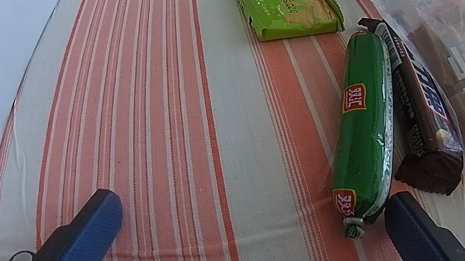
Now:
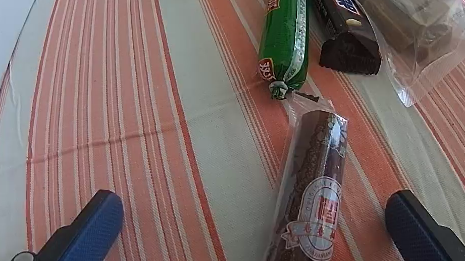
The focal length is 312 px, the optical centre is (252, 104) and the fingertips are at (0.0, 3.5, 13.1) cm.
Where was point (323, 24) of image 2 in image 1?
[405, 127]
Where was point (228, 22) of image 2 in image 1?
[291, 103]
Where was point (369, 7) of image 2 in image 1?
[455, 105]
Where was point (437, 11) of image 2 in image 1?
out of view
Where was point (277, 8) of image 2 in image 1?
[362, 109]
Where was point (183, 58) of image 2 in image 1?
[233, 149]
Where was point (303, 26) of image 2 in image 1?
[390, 139]
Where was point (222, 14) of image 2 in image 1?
[284, 88]
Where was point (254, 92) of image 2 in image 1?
[321, 216]
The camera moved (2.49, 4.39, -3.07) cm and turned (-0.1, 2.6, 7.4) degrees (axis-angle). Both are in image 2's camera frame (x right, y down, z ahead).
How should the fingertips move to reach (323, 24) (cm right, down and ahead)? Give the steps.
Match in image 1: (405, 127)
Lens distortion: noticeable, but triangulation still works here
Without the rotation = (405, 127) rotated by (0.1, -2.6, -7.4) degrees = (389, 107)
Shift in y = 107 - 24 = 83 px
Pixels from centre = 107 - 104 = 3 px
Depth = (focal length × move down - pixels from centre × move ahead) / shift = (312 × 4.39 - 3 × (-3.07)) / 83 = (1369.68 - (-9.21)) / 83 = 1378.89 / 83 = 16.6 cm
Right of the camera ≈ 3.9 cm
Down from the camera ≈ -4.4 cm
Offset = (right, down, depth) - fingertips = (3.9, -4.4, 16.6) - (0.0, 3.5, 13.1) = (3.9, -7.9, 3.5) cm
Would closing now pinch that exact spot? no
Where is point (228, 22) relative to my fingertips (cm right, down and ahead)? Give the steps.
Match in image 1: (291, 103)
Lens distortion: small
Without the rotation = (291, 103) rotated by (0.1, -2.6, -7.4) degrees = (276, 98)
Shift in y = 98 - 22 = 76 px
Pixels from centre = 98 - 104 = -6 px
Depth = (focal length × move down - pixels from centre × move ahead) / shift = (312 × 4.39 - (-6) × (-3.07)) / 76 = (1369.68 - 18.42) / 76 = 1351.26 / 76 = 17.8 cm
Right of the camera = (x - centre x) × depth / focal length = (228 - 252) × 17.8 / 312 = -1.4 cm
Down from the camera = (y - centre y) × depth / focal length = (22 - 104) × 17.8 / 312 = -4.7 cm
Offset = (right, down, depth) - fingertips = (-1.4, -4.7, 17.8) - (0.0, 3.5, 13.1) = (-1.4, -8.2, 4.7) cm
Would closing now pinch that exact spot? no
